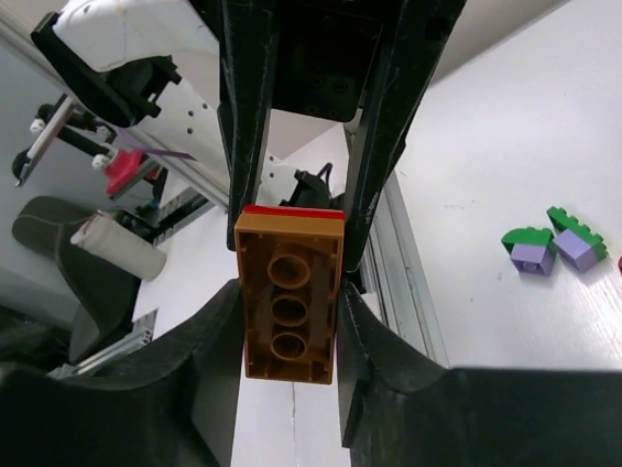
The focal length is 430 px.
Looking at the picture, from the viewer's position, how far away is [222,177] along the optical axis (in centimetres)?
88.3

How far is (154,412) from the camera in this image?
0.198 ft

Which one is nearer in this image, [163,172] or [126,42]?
[126,42]

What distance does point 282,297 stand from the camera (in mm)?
132

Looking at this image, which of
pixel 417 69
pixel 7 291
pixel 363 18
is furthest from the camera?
pixel 7 291

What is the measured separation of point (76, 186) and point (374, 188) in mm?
2977

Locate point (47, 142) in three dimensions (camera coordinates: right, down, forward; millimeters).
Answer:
(-533, -184, 862)

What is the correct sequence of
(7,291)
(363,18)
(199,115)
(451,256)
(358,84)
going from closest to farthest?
(363,18)
(358,84)
(199,115)
(451,256)
(7,291)

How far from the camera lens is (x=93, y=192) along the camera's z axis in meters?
2.75

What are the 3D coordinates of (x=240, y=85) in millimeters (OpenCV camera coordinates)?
(-22, -46, 133)

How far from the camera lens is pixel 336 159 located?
797 mm

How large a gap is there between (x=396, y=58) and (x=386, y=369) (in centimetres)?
10.0

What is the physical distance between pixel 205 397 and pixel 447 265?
48.7cm

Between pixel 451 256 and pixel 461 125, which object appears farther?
pixel 461 125

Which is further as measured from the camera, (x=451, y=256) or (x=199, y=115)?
(x=451, y=256)

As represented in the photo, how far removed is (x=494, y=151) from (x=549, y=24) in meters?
0.24

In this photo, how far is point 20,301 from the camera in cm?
261.8

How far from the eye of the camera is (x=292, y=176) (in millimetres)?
553

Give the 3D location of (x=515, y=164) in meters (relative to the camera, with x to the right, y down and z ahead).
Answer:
(0.262, -0.088, 0.552)

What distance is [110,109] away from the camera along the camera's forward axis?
0.44 meters

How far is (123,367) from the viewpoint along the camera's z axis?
75mm

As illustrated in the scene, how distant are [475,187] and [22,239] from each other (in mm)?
2714

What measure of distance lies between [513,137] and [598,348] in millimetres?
299
